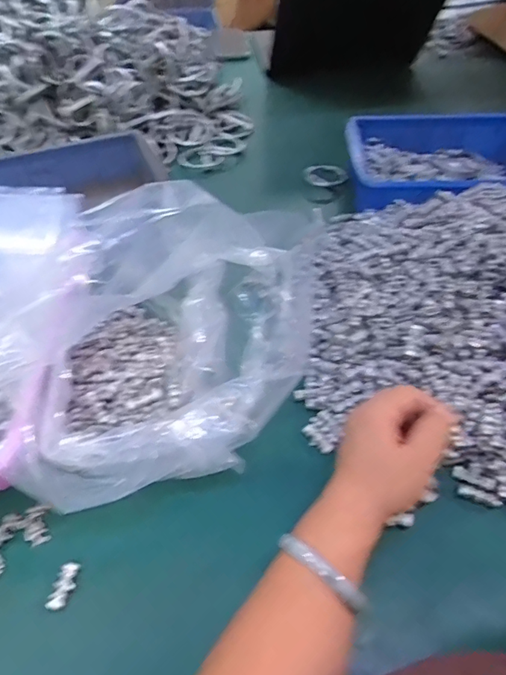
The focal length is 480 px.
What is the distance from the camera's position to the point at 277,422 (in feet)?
1.45

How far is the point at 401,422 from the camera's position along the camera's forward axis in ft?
1.14

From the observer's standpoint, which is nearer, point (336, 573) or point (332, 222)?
point (336, 573)

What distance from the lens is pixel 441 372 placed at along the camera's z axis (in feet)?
1.42

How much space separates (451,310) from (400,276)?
0.06 m

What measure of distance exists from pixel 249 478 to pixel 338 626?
0.14 meters

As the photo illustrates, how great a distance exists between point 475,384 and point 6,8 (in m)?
0.82

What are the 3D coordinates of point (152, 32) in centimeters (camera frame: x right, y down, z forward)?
(-15.8, -47.9, 74.4)

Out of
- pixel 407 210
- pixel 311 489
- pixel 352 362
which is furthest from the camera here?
pixel 407 210

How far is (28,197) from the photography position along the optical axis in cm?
51.1

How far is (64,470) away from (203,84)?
2.093ft

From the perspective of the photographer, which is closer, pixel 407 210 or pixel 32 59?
pixel 407 210

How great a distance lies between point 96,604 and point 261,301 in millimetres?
295

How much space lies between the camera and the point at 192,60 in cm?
74.8

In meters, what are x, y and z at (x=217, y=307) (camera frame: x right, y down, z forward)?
(-0.033, -0.028, 0.447)

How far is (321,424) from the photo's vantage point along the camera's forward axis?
17.57 inches

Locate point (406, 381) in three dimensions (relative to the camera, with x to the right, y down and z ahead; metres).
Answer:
(0.136, 0.039, 0.434)

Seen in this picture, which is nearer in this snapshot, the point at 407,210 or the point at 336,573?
the point at 336,573

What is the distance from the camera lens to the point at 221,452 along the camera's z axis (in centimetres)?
40.0

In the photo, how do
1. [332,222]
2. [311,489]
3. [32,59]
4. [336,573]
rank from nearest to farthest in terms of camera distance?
[336,573], [311,489], [332,222], [32,59]

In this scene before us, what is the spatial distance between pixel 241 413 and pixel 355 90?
3.249ft

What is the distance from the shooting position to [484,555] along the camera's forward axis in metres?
0.40

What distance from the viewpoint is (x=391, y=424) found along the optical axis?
0.34 m
